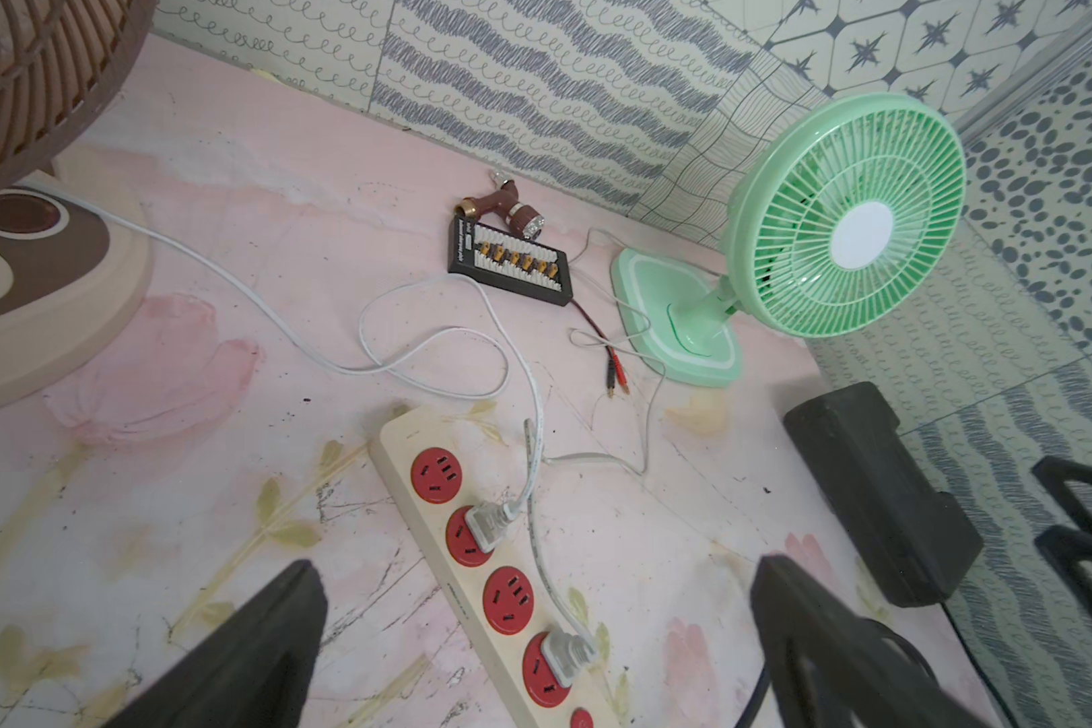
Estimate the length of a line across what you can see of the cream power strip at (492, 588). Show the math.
Physical size ≈ 5.8 cm
Opposite edges: (454, 610), (533, 566)
Size in pixels = √((533 − 454)² + (610 − 566)²) = 90 px
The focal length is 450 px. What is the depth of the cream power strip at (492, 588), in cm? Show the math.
Depth = focal length × physical size ÷ size in pixels = 450 × 5.8 ÷ 90 = 29.0 cm
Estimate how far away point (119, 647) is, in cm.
22.5
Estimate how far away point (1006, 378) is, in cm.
62.2
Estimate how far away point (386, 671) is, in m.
0.273
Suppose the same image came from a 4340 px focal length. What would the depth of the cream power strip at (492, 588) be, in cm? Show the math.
Depth = focal length × physical size ÷ size in pixels = 4340 × 5.8 ÷ 90 = 279.7 cm
